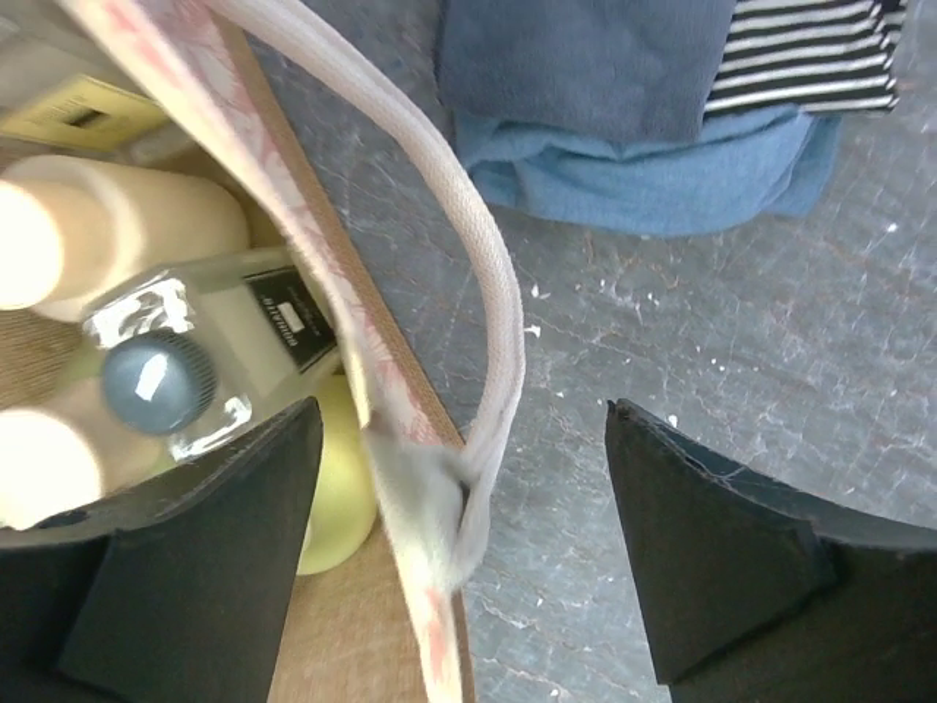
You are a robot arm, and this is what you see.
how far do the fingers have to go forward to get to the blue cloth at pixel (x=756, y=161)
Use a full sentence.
In the gripper's forward direction, the gap from the tips to the blue cloth at pixel (x=756, y=161) measures 18.2 cm.
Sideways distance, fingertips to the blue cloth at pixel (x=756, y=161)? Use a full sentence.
The horizontal offset in the image from the tool tip to the blue cloth at pixel (x=756, y=161) is 15.2 cm right.
